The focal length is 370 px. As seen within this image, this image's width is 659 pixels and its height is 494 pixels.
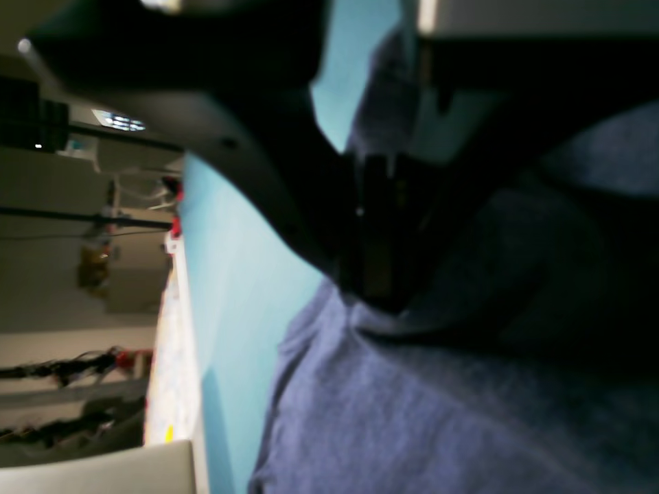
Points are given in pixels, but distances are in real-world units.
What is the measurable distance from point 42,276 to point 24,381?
2514 mm

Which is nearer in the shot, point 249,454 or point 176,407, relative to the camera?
point 249,454

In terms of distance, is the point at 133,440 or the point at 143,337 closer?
the point at 133,440

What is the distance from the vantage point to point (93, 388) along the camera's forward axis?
1460 mm

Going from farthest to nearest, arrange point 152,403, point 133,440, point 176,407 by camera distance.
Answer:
point 133,440 → point 152,403 → point 176,407

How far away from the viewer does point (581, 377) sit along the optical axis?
0.330 feet

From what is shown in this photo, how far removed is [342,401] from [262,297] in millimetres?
185

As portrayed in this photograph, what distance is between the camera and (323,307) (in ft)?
0.81

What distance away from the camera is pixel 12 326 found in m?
3.10

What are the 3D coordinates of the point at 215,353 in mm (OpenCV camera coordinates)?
(-159, 151, 531)

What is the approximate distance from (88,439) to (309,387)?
1498 millimetres

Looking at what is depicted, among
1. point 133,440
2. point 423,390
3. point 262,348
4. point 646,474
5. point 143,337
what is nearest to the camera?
point 646,474

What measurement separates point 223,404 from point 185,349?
32.5 centimetres

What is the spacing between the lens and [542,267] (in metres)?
0.11

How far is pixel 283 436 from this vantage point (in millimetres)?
284

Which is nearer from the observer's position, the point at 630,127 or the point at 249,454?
the point at 630,127

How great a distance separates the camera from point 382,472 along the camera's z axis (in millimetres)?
177

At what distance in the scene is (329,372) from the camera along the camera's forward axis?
220 millimetres

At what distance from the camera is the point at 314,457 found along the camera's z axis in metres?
0.24

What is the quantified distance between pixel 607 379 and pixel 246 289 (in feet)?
1.24

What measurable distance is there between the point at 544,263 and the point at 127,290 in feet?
13.17

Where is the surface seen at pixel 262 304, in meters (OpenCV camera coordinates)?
(-0.068, 0.058, 0.374)

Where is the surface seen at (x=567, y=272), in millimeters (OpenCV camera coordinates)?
(70, 8, 101)
